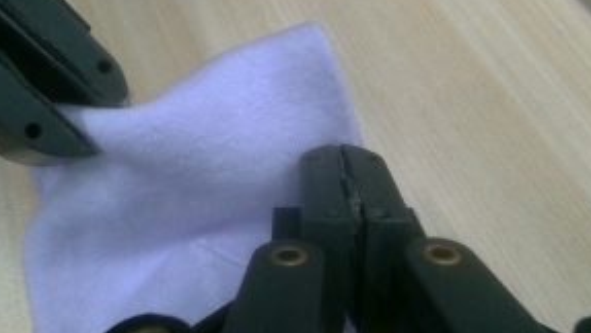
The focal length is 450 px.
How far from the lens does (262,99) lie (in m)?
0.085

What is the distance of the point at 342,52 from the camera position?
0.473 ft

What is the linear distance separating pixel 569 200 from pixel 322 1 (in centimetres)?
9.9

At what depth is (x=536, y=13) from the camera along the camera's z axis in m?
0.150

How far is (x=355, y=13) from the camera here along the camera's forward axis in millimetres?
150

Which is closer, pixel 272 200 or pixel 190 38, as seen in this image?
pixel 272 200

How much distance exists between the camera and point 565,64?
0.143 m

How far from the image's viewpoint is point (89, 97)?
85mm

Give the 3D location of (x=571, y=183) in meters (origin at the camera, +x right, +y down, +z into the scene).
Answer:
(0.079, 0.005, 0.127)

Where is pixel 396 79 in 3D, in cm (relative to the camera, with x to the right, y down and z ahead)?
(3.2, -2.8, 14.1)

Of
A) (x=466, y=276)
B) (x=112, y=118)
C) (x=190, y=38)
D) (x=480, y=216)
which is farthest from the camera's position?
(x=190, y=38)

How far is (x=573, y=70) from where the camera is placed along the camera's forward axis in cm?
14.2

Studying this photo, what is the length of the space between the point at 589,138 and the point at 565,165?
0.042 feet

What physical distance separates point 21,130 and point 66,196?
2.4 centimetres

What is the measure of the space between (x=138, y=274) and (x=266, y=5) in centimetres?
10.0

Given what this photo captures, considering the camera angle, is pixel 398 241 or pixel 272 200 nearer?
pixel 398 241

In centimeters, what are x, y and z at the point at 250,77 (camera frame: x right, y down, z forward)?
(-0.9, -1.7, 8.4)

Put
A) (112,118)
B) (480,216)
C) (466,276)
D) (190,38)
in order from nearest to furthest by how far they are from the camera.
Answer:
(466,276) < (112,118) < (480,216) < (190,38)

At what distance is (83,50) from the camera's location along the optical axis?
3.45 inches

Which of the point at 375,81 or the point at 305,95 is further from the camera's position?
the point at 375,81

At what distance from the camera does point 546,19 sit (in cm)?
14.9

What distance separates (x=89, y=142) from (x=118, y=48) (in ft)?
0.245

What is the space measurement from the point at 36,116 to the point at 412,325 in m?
0.072
